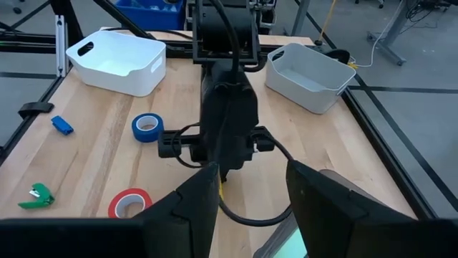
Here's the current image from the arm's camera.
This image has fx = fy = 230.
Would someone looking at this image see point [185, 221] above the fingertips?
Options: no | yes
no

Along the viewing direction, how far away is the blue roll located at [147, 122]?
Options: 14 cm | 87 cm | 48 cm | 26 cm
48 cm

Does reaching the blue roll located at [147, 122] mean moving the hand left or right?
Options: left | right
left

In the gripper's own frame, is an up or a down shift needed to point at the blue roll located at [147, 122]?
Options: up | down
down

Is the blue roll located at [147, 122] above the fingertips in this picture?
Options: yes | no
yes

